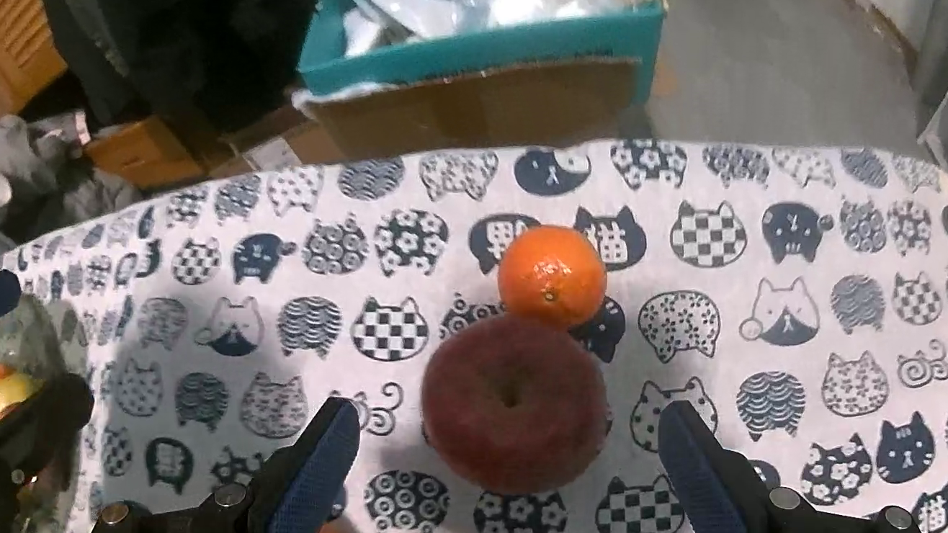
[request] The dark red apple — how wide is it in reality?
[a] 0.066 meters
[b] 0.031 meters
[c] 0.141 meters
[reply] a
[request] Compute the norm of the vector from the glossy orange @ (x=553, y=277) to the dark red apple @ (x=513, y=395).
[a] 0.053 meters
[b] 0.100 meters
[reply] a
[request] which one closer to camera, the dark red apple or the teal bin?
[a] the teal bin
[b] the dark red apple
[reply] b
[request] What distance separates the glossy orange @ (x=553, y=277) from the camera?
[a] 0.097 meters
[b] 0.178 meters
[reply] b
